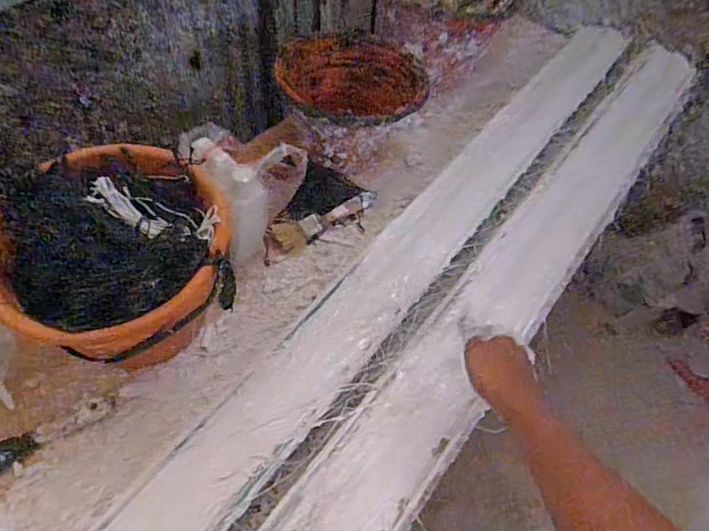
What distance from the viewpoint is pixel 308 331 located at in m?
0.675

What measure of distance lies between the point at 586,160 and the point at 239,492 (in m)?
0.844

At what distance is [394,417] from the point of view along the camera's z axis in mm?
620

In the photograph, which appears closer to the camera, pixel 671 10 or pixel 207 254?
pixel 207 254

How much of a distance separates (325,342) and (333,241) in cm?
21.7

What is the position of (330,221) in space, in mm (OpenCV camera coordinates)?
(-43, -77, 847)

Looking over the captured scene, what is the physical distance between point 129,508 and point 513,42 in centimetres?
127.3

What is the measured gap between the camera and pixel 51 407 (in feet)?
2.001

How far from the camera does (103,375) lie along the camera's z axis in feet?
2.070

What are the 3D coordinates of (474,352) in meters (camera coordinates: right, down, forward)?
(0.129, 0.094, 0.543)

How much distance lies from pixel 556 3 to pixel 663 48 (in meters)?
0.354

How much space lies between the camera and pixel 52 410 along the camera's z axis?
1.997ft

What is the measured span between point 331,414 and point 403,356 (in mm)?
131

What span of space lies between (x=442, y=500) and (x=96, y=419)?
436 mm

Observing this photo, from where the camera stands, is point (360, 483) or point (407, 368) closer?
point (360, 483)

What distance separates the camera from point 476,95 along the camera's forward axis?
1.086 metres

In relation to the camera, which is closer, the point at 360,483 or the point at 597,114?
the point at 360,483

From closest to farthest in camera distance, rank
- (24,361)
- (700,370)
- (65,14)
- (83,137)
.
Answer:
(24,361) → (700,370) → (65,14) → (83,137)

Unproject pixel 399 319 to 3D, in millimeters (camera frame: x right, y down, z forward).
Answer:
(62, 76, 703)

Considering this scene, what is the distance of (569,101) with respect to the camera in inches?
41.73

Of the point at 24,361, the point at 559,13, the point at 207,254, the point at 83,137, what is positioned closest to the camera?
the point at 207,254

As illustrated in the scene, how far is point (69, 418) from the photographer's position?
0.604m

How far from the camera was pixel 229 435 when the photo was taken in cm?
57.4
